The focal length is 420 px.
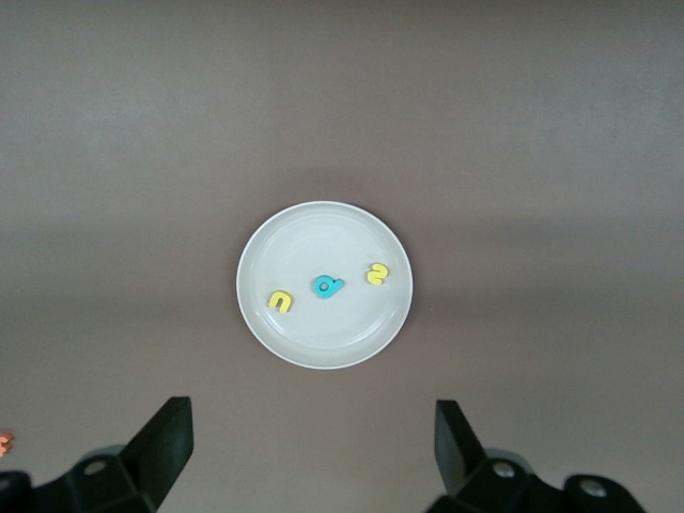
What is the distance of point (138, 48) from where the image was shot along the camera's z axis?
43.5 cm

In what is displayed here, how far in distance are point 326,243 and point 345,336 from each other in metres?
0.117

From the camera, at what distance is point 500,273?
0.487m

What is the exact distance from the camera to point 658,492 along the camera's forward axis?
548mm

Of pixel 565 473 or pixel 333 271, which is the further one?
pixel 565 473

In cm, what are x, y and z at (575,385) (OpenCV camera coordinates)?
(29.2, 16.1, 51.8)

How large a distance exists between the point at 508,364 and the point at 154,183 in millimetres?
475

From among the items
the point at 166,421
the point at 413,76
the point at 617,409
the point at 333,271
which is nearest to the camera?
the point at 166,421

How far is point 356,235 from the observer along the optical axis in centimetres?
47.4

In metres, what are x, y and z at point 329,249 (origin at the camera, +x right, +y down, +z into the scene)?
(-0.017, -0.010, 0.479)

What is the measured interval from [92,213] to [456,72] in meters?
0.438

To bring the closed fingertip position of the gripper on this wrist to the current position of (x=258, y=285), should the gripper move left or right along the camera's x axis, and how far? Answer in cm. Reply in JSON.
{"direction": "left", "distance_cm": 9.0}

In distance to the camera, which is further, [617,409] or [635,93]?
[617,409]

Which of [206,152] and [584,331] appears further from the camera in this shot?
[584,331]

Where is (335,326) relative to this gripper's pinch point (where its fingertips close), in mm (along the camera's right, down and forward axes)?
(-1, 23, 336)

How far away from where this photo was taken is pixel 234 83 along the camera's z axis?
44.2 centimetres

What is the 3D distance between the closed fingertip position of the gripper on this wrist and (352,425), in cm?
40.3

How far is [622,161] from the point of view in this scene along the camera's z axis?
45.7cm

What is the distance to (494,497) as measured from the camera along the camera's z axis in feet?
0.309

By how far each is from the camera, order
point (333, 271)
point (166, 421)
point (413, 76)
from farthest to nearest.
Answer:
point (333, 271) → point (413, 76) → point (166, 421)

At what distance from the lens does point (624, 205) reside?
0.468 meters

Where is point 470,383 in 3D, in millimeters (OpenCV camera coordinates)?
(159, 157, 519)

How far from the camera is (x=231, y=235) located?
47.9 cm

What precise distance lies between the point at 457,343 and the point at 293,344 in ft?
0.660

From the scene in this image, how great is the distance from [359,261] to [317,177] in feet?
0.349

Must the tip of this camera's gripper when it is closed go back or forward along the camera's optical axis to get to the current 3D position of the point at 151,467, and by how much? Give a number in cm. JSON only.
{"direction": "back", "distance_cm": 4.6}

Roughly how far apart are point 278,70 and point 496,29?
233 millimetres
